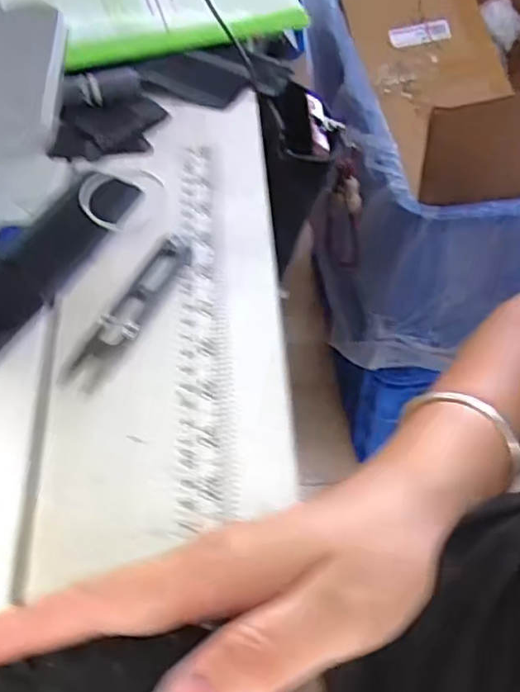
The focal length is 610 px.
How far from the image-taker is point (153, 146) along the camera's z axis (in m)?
0.402

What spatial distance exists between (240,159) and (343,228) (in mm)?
186

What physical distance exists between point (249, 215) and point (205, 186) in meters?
0.034

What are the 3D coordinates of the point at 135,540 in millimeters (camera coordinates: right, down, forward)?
(-52, 81, 246)

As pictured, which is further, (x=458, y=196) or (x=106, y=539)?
(x=458, y=196)

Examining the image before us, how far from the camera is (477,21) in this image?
33.63 inches

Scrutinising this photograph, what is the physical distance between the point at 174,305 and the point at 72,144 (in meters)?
0.152

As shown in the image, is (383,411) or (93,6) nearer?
(93,6)

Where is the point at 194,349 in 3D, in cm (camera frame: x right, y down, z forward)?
(-3.3, 0.3, 30.7)

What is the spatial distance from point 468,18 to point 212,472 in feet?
2.677

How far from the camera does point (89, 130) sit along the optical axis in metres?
0.402

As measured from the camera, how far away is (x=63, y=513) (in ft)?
0.833

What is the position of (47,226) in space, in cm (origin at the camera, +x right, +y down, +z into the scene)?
(-12.2, -6.7, 35.6)

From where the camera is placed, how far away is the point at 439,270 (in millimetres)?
649

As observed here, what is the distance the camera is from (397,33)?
78.1 centimetres

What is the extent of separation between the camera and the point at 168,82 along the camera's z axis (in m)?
0.424

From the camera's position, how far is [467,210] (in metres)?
0.594

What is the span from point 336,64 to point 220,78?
358mm

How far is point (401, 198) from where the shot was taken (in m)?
0.612

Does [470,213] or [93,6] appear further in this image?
[470,213]

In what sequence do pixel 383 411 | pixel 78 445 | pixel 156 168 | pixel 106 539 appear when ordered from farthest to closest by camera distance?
1. pixel 383 411
2. pixel 156 168
3. pixel 78 445
4. pixel 106 539

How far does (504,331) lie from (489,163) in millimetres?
323

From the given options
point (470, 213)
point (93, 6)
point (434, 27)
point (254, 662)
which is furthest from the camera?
point (434, 27)
